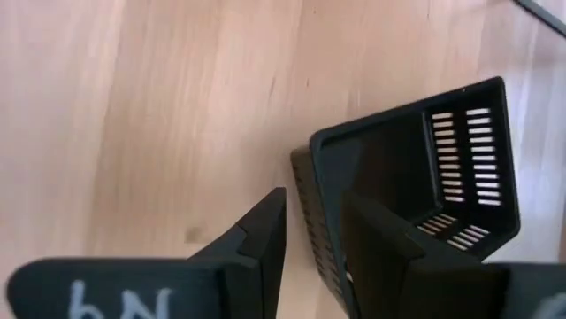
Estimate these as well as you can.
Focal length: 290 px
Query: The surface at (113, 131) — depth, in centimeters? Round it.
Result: The depth is 14 cm.
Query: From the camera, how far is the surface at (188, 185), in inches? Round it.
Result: Depth: 6 in.
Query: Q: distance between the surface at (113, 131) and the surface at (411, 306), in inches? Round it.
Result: Somewhere around 6 in.
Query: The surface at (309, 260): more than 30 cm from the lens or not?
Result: no
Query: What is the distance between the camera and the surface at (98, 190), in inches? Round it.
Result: I'd say 5 in.
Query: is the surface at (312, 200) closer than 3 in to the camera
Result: no
